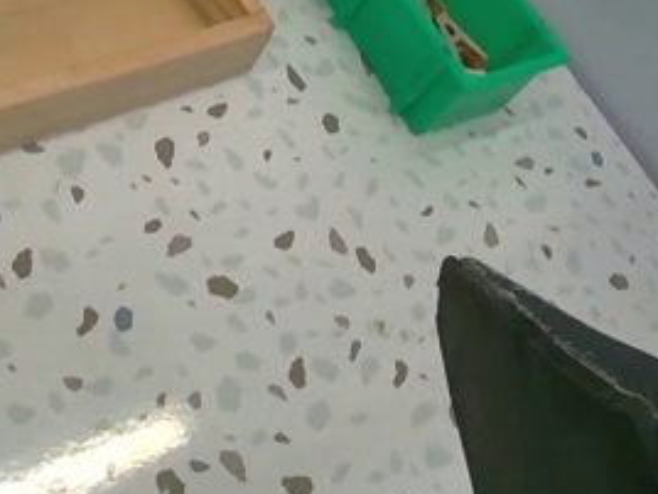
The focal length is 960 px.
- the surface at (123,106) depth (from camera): 25 inches
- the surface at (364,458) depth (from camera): 24 inches
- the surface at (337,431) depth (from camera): 24 inches
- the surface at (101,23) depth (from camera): 26 inches
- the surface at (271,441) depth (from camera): 23 inches
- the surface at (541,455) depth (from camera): 4 inches
